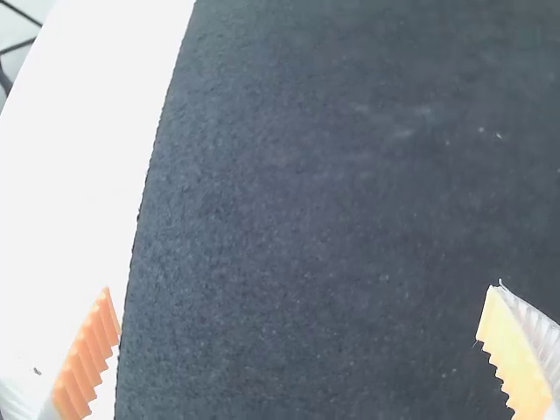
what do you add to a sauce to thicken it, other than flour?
a cornstarch slurry
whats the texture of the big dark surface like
fine-grained, slightly rough
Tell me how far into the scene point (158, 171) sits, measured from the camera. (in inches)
It's roughly 15.8 inches from the lens.
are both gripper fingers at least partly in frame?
yes, one in each bottom corner
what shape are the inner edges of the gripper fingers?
sawtooth, ridged
